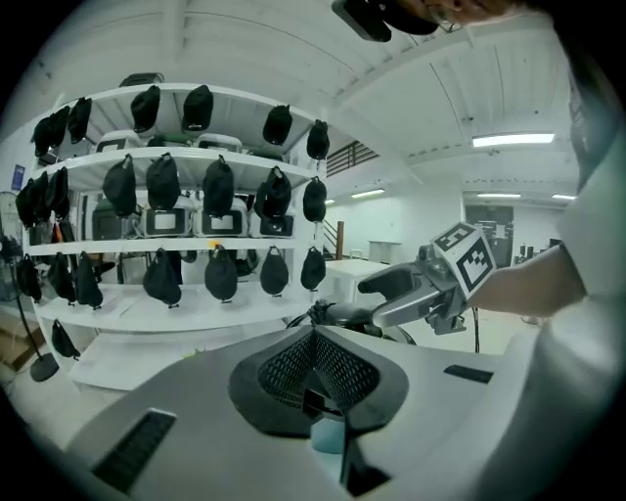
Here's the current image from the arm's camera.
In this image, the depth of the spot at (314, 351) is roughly 94 mm.
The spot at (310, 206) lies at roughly 805 mm from the camera.
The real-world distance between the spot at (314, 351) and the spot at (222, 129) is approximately 1417 mm.
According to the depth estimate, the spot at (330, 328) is 98 mm from the camera.
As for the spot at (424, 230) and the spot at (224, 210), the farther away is the spot at (424, 230).
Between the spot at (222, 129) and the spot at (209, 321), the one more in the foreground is the spot at (209, 321).
